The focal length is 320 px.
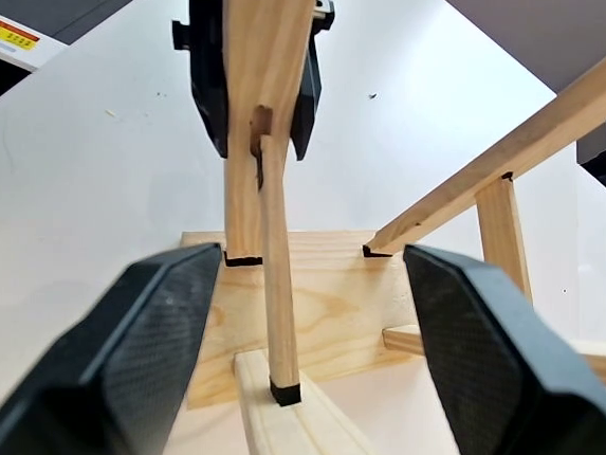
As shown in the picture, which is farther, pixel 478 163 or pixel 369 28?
pixel 369 28

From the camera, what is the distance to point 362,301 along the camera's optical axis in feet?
0.92

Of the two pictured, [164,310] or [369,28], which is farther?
[369,28]

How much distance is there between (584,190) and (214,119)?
2.112 feet

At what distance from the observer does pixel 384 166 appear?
0.39m

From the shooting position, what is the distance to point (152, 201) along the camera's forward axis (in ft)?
0.91

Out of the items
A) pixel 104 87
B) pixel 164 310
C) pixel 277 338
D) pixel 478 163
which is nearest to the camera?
pixel 164 310

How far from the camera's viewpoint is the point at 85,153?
271mm

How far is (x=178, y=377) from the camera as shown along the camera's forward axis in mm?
76

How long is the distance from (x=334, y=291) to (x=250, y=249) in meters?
0.10

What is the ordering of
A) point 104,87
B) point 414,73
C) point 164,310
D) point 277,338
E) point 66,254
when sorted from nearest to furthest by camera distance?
point 164,310 < point 277,338 < point 66,254 < point 104,87 < point 414,73

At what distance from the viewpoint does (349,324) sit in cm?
26.6

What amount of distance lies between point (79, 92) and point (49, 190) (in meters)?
0.10

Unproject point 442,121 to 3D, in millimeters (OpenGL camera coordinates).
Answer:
(200, 152, -467)

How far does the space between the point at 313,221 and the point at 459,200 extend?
0.15m

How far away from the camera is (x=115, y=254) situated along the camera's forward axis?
0.25 meters

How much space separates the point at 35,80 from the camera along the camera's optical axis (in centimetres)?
28.1

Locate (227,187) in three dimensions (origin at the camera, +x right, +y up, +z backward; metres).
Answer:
(-0.044, 0.023, -0.190)

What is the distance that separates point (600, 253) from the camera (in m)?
0.49

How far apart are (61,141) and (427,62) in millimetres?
493

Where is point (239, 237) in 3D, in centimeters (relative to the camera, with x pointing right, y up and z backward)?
(-4.1, -0.7, -20.5)

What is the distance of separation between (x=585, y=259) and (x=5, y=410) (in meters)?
0.63
